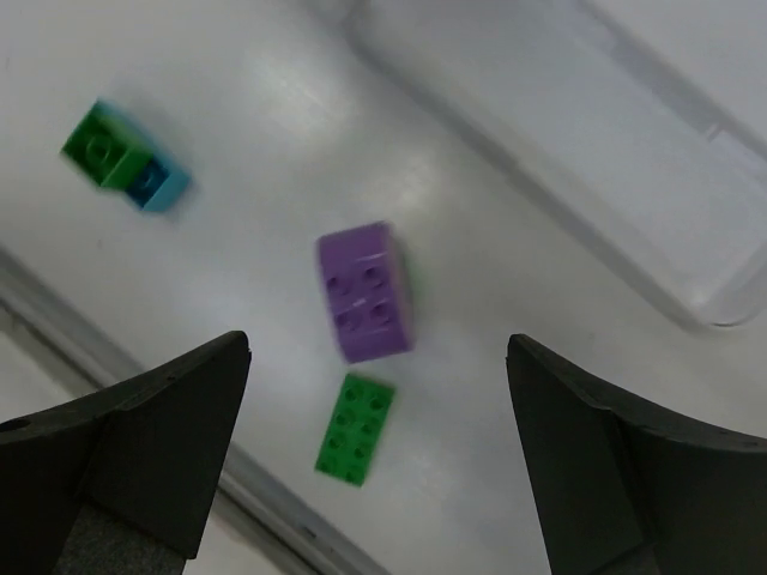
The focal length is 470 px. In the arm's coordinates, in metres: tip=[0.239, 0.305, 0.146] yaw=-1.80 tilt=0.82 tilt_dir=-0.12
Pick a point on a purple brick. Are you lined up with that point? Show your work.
Purple brick: pixel (361, 266)
Going straight down, the gripper lands at: (397, 320)
Error right in the image ≈ -0.016 m
Error up in the image ≈ 0.023 m
Image right, in the arm's axes = (cos(yaw), sin(yaw)) = (cos(-1.80), sin(-1.80)) = (-0.227, -0.974)
Image up, in the arm's axes = (-sin(yaw), cos(yaw)) = (0.974, -0.227)
Move = error right × image right + error up × image up = -0.016 × (-0.227, -0.974) + 0.023 × (0.974, -0.227) = (0.026, 0.010) m
New position = tip + move = (0.239, 0.305) + (0.026, 0.010) = (0.265, 0.315) m
Length of the move = √(0.026² + 0.010²) = 0.028 m
Lined up (within 0.02 m)? 0.028 ≥ 0.02, so no
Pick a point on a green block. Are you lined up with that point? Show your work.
Green block: pixel (363, 404)
Going straight down, the gripper lands at: (397, 320)
Error right in the image ≈ -0.029 m
Error up in the image ≈ -0.060 m
Image right, in the arm's axes = (cos(yaw), sin(yaw)) = (cos(-1.80), sin(-1.80)) = (-0.227, -0.974)
Image up, in the arm's axes = (-sin(yaw), cos(yaw)) = (0.974, -0.227)
Move = error right × image right + error up × image up = -0.029 × (-0.227, -0.974) + (-0.060) × (0.974, -0.227) = (-0.052, 0.042) m
New position = tip + move = (0.239, 0.305) + (-0.052, 0.042) = (0.187, 0.347) m
Length of the move = √((-0.052)² + 0.042²) = 0.067 m
Lined up (within 0.02 m)? 0.067 ≥ 0.02, so no
